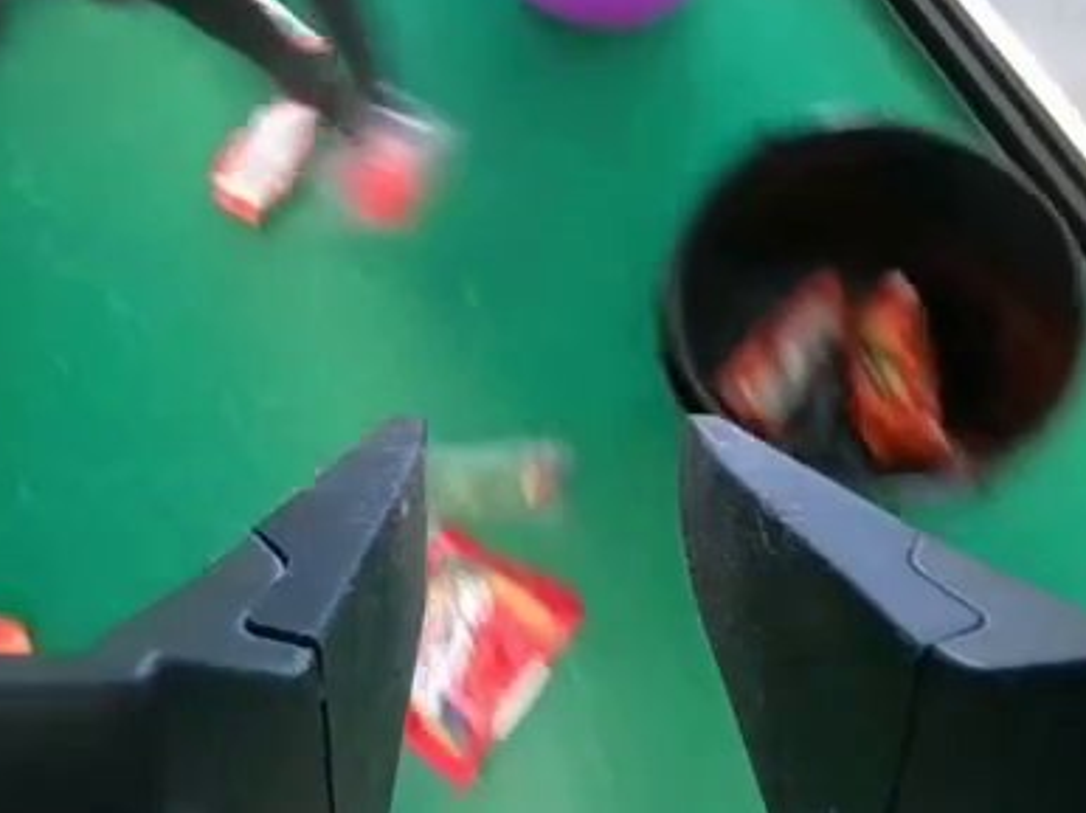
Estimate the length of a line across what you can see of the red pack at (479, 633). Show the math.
Real size ≈ 8.9 cm
Edge pixels: (418, 752), (514, 567)
Apparent size = √((514 - 418)² + (752 - 567)²) = 208 px
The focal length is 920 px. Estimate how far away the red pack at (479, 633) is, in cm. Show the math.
Distance from the camera = focal length × real size / apparent size = 920 × 8.9 / 208 = 39.4 cm
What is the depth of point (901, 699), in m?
0.061
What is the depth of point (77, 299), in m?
0.520
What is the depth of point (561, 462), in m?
0.442
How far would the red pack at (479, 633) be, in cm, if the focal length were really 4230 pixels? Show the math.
Distance from the camera = focal length × real size / apparent size = 4230 × 8.9 / 208 = 181.0 cm
